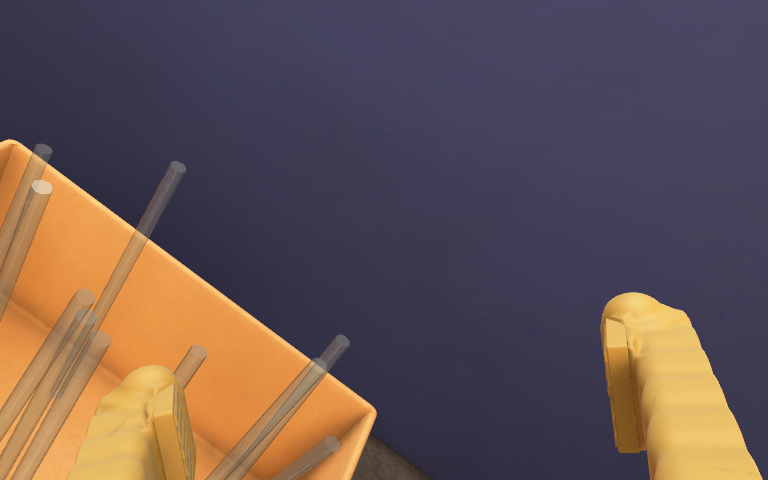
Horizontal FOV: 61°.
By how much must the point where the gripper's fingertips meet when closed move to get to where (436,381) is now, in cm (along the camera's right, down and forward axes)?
(13.1, 31.4, 146.5)

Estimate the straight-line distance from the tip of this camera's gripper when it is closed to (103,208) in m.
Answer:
0.457

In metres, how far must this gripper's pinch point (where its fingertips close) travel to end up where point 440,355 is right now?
1.450

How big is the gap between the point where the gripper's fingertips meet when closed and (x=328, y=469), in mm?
417

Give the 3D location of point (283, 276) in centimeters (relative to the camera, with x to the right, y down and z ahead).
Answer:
(-25.5, 9.3, 167.0)

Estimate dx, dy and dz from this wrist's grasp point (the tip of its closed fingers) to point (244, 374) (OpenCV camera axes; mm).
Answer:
(-140, 81, 415)

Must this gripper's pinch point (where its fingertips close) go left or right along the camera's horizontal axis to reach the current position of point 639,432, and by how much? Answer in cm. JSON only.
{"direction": "right", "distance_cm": 6.8}

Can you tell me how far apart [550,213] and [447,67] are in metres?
0.377

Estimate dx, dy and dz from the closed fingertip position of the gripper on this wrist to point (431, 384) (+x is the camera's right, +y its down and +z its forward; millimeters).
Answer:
(119, 324, 1474)

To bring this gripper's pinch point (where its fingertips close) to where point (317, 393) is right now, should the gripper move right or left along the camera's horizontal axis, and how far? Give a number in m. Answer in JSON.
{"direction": "left", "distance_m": 0.067}

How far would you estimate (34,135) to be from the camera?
167.8 cm

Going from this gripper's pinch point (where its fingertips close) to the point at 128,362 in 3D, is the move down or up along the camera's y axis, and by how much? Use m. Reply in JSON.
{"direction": "down", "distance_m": 0.077}

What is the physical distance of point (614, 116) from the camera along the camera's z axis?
127.1cm

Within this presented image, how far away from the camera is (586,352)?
1.532 metres

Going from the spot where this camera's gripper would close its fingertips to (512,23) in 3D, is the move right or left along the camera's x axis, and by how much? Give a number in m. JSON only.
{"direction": "right", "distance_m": 0.239}

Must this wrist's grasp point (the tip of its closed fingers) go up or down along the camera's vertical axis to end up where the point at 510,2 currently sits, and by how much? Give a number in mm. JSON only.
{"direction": "up", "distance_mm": 494}

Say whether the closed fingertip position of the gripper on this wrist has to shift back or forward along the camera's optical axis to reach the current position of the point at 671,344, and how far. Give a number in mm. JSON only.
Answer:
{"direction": "back", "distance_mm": 43}

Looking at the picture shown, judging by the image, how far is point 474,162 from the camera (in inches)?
54.78

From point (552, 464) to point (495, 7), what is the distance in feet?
3.784

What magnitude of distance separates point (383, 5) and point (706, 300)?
2.983ft
